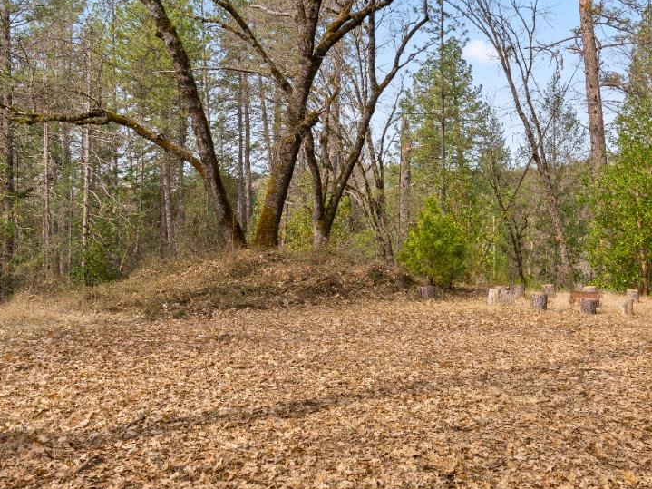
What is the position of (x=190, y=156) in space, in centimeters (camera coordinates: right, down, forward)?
(-263, -178, 1291)

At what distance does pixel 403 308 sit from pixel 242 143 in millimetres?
17079

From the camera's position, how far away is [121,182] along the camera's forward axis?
2390 centimetres

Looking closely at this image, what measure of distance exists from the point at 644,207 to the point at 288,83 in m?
7.61

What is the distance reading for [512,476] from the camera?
3.92m

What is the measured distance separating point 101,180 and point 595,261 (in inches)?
490

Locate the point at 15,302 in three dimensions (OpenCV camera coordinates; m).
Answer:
(-5.42, 0.99, 11.93)

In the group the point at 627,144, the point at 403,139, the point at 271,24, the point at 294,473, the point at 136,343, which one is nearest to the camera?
the point at 294,473

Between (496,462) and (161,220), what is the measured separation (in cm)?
2401

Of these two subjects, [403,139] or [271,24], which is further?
[403,139]

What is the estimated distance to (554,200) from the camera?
14705 mm

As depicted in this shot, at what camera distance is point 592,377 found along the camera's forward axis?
19.9 ft

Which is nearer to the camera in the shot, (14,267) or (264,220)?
(264,220)

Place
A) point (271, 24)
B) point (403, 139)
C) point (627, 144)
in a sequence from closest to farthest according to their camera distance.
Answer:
point (627, 144) < point (271, 24) < point (403, 139)

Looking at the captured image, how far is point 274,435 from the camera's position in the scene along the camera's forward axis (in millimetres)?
4559

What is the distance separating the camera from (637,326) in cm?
851

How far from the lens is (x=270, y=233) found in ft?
42.5

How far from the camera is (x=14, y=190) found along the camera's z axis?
1773cm

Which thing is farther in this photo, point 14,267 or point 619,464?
point 14,267

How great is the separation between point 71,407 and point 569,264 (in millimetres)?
12262

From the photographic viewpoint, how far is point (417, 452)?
4.27 meters

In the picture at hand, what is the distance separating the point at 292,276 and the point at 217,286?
139 cm

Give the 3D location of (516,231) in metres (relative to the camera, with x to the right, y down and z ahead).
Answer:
(5.16, -0.36, 16.64)
